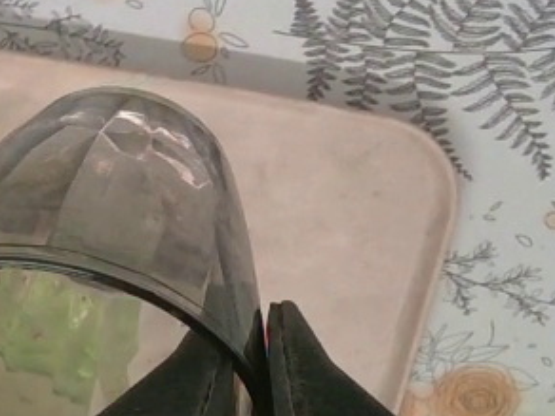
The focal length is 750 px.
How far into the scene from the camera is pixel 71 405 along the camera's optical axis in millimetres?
161

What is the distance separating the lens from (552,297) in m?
0.316

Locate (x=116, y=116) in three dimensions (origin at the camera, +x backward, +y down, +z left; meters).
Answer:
(-0.163, -0.020, 0.035)

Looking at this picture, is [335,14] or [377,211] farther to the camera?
[377,211]

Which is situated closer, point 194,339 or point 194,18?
point 194,339

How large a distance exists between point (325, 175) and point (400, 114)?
0.037m

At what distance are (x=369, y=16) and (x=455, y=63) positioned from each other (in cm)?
3.7

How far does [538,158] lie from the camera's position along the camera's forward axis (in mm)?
292

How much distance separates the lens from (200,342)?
0.371 ft

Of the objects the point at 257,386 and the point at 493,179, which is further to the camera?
the point at 493,179

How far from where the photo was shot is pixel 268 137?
288mm

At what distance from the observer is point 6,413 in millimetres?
151

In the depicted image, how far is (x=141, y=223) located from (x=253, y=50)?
16.6 centimetres

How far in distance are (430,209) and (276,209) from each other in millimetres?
61

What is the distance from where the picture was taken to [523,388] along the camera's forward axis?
33.4 centimetres

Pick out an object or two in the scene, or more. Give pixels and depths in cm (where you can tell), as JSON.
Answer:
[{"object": "grey glass", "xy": [61, 242]}, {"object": "pink tray", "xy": [356, 202], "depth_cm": 29.8}]

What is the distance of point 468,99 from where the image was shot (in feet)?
0.930

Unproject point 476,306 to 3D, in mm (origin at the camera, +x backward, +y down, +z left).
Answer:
(-319, 42, -84)
